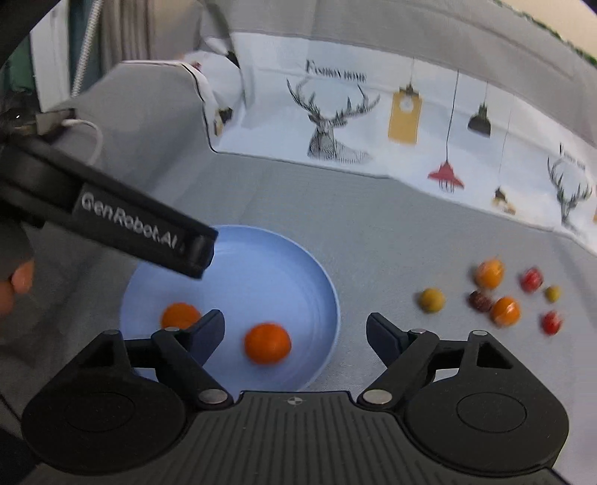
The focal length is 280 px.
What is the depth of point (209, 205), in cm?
37.2
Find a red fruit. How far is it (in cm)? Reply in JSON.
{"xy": [531, 280], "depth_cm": 29.7}
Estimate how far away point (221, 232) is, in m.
0.30
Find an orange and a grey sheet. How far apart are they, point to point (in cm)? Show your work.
Orange: pixel (268, 344), depth ~ 21.1 cm
Grey sheet: pixel (384, 240), depth ~ 35.0 cm
Offset in the image plane ~ 16.2 cm
Depth offset = 35.0 - 21.1 = 13.9 cm
Straight-line distance = sqrt(offset in the image plane**2 + depth offset**2) = sqrt(16.2**2 + 13.9**2) = 21.3 cm
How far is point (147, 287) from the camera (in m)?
0.25
